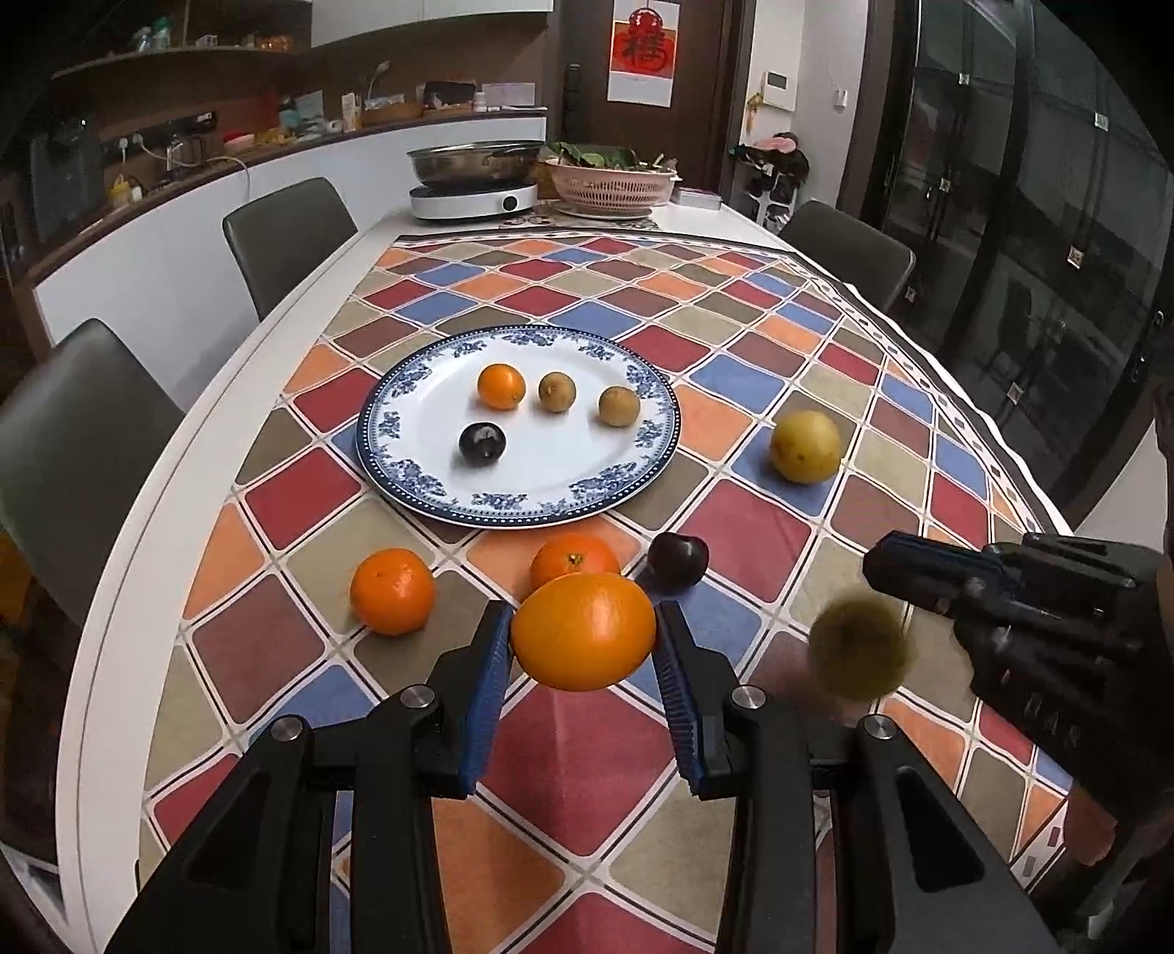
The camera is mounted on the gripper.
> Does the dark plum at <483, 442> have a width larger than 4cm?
No
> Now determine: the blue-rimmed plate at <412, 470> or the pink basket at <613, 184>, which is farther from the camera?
pink basket
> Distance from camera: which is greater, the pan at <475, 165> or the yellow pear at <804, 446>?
pan
